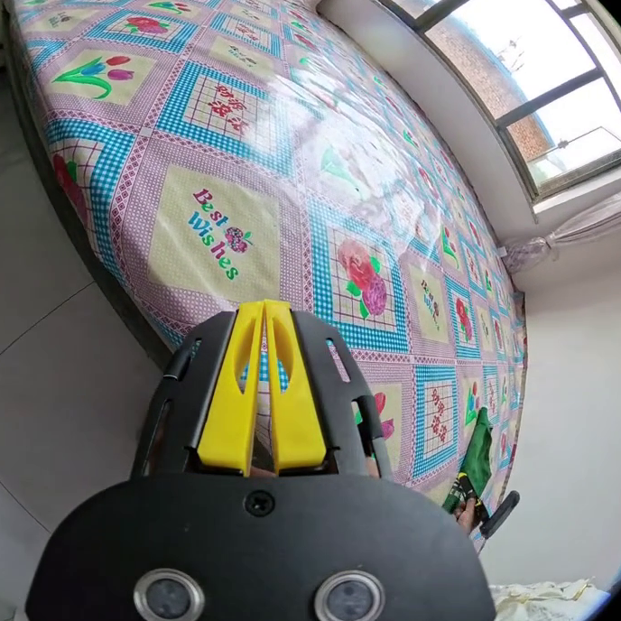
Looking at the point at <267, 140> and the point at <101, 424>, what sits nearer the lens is the point at <267, 140>.
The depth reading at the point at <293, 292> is 35.2cm.
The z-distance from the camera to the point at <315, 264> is 38.8cm.
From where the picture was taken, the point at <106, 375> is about 71.5cm away.
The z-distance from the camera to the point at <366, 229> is 49.8cm.
